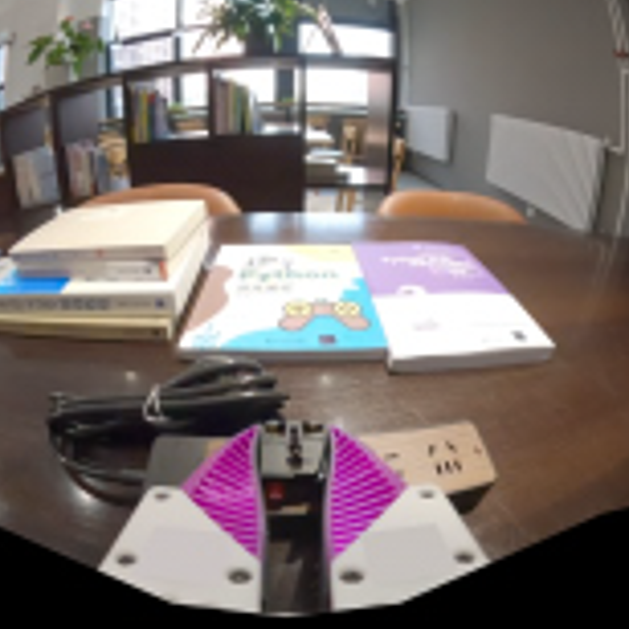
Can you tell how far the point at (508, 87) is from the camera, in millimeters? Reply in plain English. From the lens, the point at (508, 87) is about 2526 millimeters away.
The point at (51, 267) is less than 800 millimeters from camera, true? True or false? True.
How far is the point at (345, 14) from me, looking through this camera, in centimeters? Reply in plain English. The z-distance from the camera to the point at (345, 14) is 433.1 centimeters.
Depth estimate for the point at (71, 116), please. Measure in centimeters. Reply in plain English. The point at (71, 116) is at a depth of 126.5 centimeters.
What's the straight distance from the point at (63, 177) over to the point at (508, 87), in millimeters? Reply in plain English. A string stretched from the point at (63, 177) to the point at (508, 87) would measure 3680 millimeters.
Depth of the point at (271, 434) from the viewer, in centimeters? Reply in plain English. The point at (271, 434) lies at roughly 18.8 centimeters from the camera.
